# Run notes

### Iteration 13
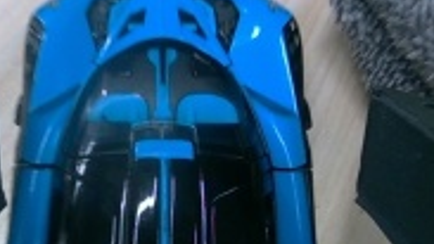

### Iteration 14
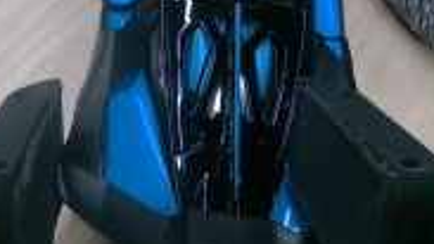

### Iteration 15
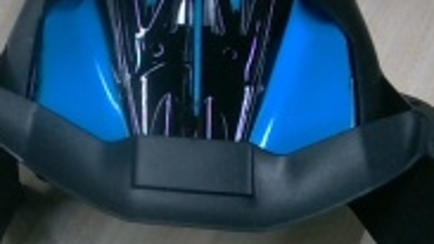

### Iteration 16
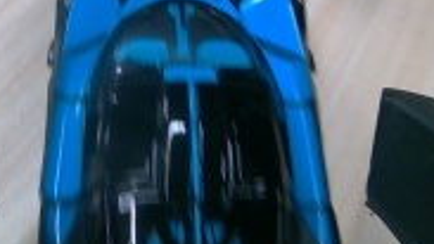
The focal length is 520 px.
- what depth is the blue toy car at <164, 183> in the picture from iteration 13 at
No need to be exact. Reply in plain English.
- I'd estimate 98 millimetres.
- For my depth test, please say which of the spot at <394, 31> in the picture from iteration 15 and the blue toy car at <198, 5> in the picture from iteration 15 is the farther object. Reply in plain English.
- The spot at <394, 31> in the picture from iteration 15, I'd say.
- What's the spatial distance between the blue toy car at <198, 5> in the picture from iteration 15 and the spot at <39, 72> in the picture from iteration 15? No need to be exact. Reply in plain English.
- ~26 millimetres
